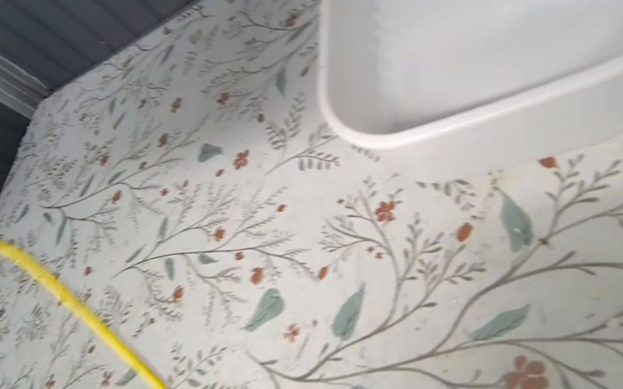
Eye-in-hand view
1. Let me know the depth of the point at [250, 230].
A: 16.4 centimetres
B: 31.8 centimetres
B: 31.8 centimetres
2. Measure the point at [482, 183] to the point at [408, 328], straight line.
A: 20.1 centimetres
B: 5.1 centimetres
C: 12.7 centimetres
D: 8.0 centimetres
D: 8.0 centimetres
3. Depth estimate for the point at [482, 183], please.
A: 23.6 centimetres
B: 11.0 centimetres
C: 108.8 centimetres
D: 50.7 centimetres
A: 23.6 centimetres
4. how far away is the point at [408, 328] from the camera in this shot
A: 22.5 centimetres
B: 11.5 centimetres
A: 22.5 centimetres
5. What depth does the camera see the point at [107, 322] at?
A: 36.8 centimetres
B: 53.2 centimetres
A: 36.8 centimetres
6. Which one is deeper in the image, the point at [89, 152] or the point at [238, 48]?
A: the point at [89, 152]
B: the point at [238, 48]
A: the point at [89, 152]
